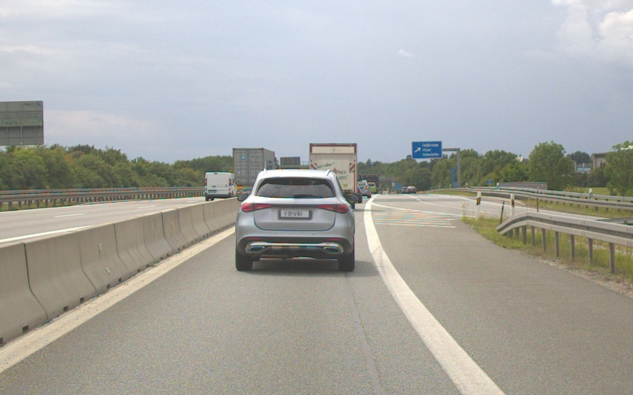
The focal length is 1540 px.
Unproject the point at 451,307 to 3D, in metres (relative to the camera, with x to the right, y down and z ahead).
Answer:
(1.55, 1.26, 17.75)

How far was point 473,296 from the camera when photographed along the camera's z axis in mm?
19358

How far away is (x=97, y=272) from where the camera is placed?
19493 mm

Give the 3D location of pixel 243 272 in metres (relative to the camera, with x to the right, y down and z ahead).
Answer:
(-1.12, 1.15, 23.67)

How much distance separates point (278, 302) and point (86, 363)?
5928 millimetres

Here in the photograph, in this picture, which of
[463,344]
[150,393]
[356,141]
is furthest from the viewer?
[356,141]

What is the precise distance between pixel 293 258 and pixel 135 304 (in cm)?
562

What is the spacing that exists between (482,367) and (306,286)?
341 inches

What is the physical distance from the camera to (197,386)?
36.1ft

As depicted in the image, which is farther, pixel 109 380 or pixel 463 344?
pixel 463 344

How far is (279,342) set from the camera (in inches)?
547

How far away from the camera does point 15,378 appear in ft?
37.7

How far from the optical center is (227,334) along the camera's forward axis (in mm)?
14574

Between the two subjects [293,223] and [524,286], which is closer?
[524,286]

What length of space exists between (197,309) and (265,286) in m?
3.54

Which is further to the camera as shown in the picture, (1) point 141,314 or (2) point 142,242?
(2) point 142,242

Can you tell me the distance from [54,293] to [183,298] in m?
2.73

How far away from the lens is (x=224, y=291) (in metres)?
19.7

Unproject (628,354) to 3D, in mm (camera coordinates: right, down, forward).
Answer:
(2665, 1332, 13159)

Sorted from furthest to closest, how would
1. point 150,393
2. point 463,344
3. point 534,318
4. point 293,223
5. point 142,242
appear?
point 142,242 → point 293,223 → point 534,318 → point 463,344 → point 150,393

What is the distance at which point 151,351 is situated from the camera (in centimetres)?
1318

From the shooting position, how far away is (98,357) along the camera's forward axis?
41.8ft

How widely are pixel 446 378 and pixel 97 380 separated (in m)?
2.60
